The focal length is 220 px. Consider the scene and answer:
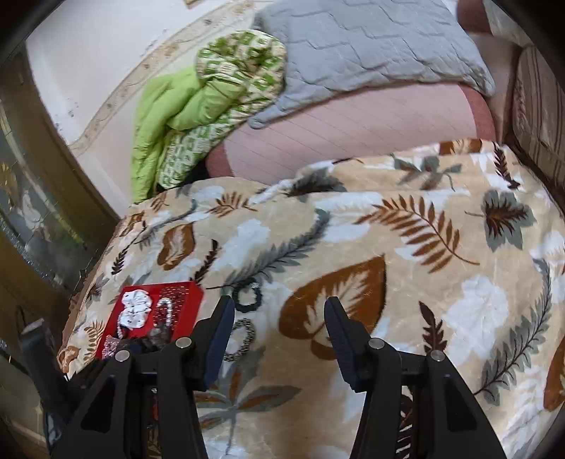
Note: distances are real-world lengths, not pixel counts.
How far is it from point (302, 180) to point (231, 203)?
166 mm

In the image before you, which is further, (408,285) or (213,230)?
(213,230)

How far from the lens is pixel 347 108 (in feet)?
1.253

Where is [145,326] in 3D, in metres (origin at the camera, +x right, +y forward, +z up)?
(-0.260, 0.344, -0.161)

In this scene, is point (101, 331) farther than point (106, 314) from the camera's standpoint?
No

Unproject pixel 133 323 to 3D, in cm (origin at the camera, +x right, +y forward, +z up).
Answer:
(-28.2, 33.2, -15.4)

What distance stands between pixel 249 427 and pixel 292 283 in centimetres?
20.1

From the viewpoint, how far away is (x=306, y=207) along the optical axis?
39.6 cm

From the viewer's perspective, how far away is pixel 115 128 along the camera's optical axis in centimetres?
70.2

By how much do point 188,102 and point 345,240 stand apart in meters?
0.541

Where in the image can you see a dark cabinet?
(42, 212)

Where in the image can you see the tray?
[187,297]

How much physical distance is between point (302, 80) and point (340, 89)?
8.4 cm

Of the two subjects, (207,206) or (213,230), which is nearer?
(213,230)

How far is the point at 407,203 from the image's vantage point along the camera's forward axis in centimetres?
31.4

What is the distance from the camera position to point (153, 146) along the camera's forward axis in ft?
1.866

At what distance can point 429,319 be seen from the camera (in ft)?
0.635

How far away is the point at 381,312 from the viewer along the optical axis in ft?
0.753

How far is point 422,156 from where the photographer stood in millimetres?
359
